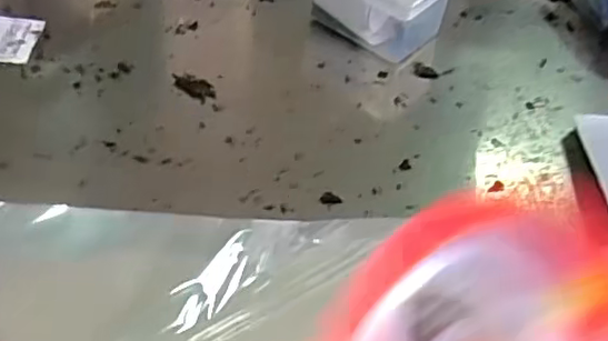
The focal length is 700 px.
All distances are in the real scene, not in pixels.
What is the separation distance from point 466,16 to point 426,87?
0.134 meters

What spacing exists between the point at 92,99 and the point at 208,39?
140 mm

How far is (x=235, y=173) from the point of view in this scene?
604 mm

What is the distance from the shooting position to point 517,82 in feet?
2.340

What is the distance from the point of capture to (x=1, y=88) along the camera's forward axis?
2.147ft

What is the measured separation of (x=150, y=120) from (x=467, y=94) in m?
0.306

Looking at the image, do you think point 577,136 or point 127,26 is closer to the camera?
point 577,136

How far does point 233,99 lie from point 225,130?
1.60 inches

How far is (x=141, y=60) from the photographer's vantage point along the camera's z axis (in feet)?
2.275

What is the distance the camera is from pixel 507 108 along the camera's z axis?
0.684 m

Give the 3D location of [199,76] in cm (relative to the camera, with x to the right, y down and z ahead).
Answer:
(-10.2, -9.2, 68.5)

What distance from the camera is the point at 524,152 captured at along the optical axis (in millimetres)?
646

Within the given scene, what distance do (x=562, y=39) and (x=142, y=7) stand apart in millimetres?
462

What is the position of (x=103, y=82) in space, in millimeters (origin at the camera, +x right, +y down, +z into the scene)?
(-191, -84, 670)

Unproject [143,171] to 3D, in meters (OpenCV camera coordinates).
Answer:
(-0.136, 0.001, 0.596)

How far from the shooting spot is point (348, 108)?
67.2 cm

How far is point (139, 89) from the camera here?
666mm

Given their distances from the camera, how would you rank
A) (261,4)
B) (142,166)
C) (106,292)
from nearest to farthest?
1. (106,292)
2. (142,166)
3. (261,4)

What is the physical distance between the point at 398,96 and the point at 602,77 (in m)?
0.215

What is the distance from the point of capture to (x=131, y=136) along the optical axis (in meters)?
0.620

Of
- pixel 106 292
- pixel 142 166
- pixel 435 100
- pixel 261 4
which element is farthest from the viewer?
pixel 261 4

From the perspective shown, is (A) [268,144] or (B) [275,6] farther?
(B) [275,6]

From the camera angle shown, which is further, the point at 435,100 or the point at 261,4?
the point at 261,4
